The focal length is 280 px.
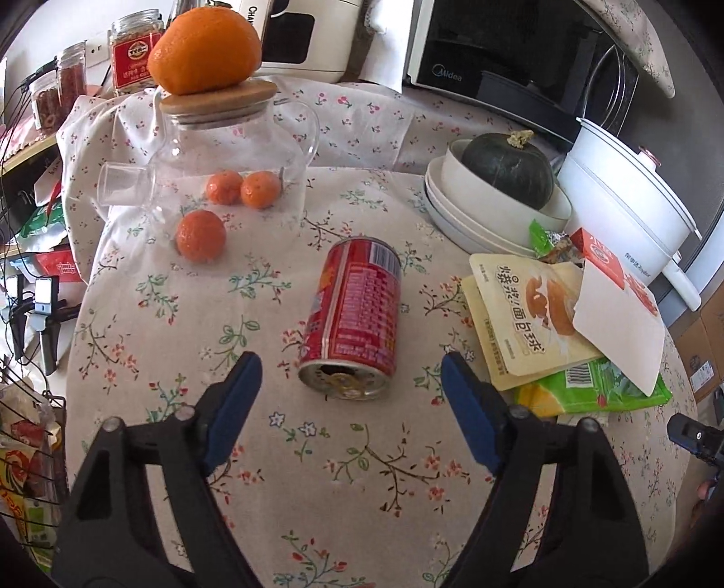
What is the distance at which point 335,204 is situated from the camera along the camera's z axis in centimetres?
27.0

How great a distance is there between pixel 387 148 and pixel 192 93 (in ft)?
0.867

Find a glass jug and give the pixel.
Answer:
[235, 158]

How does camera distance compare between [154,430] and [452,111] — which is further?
[452,111]

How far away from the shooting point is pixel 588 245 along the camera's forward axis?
0.574ft

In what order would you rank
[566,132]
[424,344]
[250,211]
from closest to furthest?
[424,344]
[250,211]
[566,132]

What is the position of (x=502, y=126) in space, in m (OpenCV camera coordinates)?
(0.230, -0.238, 0.324)

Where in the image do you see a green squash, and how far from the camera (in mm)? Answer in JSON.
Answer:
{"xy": [509, 168], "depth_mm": 201}

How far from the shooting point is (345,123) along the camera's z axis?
12.05 inches

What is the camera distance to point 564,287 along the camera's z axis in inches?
6.82

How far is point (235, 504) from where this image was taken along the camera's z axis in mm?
100

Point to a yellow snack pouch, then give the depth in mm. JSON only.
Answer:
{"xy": [525, 312], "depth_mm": 158}

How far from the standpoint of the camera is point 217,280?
7.45 inches

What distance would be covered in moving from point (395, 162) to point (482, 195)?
7.07 inches

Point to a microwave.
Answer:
[502,50]

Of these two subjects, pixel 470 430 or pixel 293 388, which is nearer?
pixel 470 430

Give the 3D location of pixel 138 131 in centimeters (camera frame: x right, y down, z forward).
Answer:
(-28.0, -20.2, 24.4)

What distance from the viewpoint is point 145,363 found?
138 millimetres

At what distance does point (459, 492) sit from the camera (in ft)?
0.388

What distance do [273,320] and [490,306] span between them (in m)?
0.140

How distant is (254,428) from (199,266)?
0.130 metres

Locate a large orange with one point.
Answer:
[206, 45]

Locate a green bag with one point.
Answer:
[602,389]
